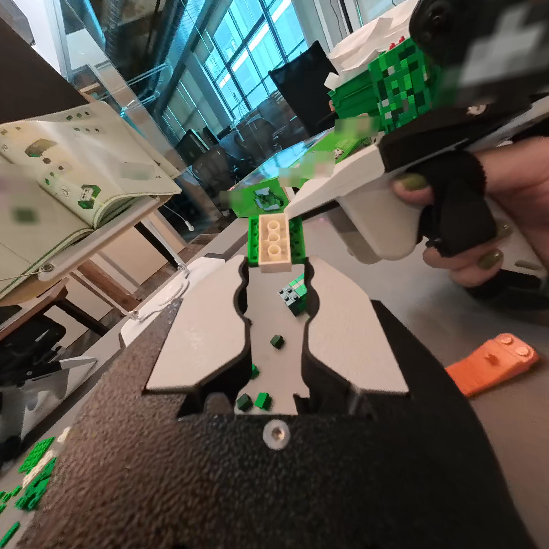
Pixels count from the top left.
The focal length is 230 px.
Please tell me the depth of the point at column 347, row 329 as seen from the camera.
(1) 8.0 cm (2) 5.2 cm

(1)

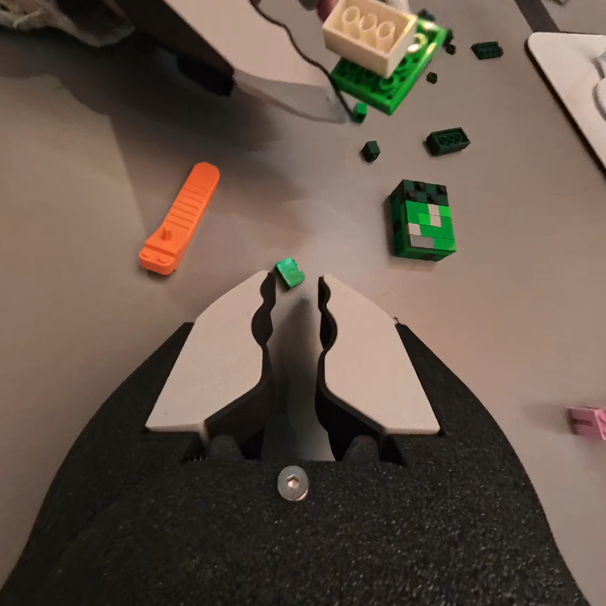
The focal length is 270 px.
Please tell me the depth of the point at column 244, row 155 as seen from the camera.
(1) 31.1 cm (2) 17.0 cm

(2)

